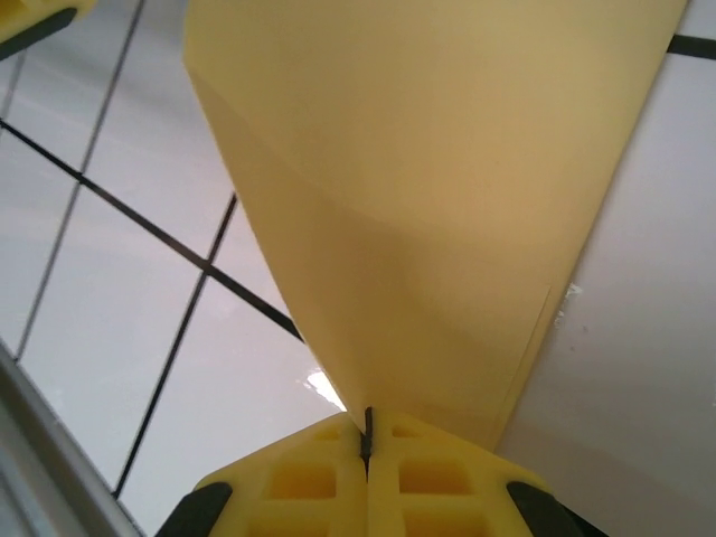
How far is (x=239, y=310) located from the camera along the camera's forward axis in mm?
148

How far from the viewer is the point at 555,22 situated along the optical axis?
4.05 inches

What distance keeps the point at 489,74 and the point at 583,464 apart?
9.4 centimetres

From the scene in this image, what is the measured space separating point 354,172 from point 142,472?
0.137 m

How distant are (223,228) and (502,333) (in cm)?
10.1

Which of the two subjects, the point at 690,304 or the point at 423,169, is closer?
the point at 690,304

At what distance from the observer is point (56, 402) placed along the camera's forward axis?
0.199 metres

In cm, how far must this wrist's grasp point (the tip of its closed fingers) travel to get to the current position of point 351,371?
2.4

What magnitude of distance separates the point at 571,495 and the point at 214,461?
4.29 inches

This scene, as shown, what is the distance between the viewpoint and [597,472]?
93 mm

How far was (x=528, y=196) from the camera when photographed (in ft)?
0.339

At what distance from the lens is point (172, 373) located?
0.529ft

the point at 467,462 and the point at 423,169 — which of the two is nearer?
the point at 467,462

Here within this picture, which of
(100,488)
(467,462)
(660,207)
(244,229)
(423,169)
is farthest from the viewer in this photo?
(100,488)

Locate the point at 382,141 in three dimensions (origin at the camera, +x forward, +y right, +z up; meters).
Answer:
(0.121, 0.007, 0.036)

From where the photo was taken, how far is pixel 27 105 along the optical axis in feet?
0.789

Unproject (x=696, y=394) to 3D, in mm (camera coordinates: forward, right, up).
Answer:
(86, 66, -24)

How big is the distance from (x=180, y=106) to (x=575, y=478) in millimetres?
179

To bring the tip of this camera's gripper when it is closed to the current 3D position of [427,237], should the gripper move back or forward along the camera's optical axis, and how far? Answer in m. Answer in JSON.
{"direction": "forward", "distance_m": 0.020}

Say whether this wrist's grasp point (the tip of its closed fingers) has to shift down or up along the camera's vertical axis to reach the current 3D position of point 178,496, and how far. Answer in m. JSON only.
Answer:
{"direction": "down", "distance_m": 0.044}

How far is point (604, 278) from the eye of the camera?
95 millimetres

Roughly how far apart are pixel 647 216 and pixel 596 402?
0.041 m

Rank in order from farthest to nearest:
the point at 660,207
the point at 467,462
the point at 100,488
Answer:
the point at 100,488, the point at 660,207, the point at 467,462

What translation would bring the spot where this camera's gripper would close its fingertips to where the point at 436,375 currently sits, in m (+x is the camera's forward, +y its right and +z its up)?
(0.015, 0.017, 0.009)

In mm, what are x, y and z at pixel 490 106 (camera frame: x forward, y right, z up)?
(109, 33, 41)

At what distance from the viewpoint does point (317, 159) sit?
0.421ft

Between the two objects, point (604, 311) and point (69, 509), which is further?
point (69, 509)
